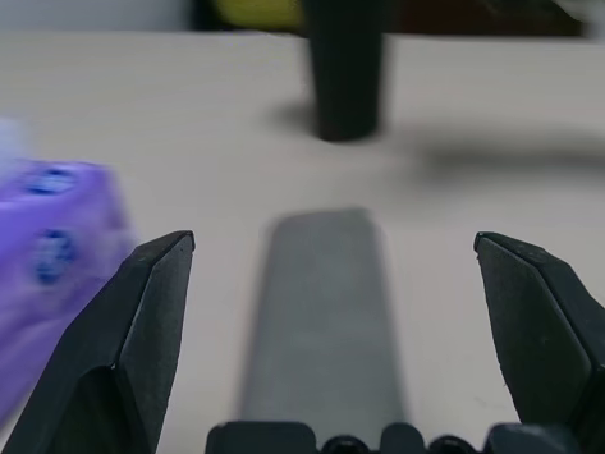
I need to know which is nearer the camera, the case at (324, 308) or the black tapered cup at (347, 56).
the case
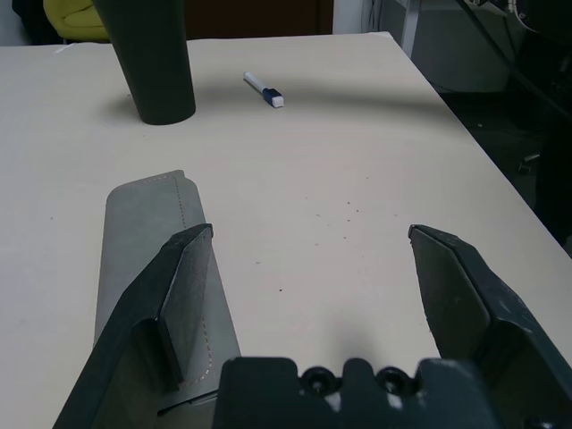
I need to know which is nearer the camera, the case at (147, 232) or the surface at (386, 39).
the case at (147, 232)
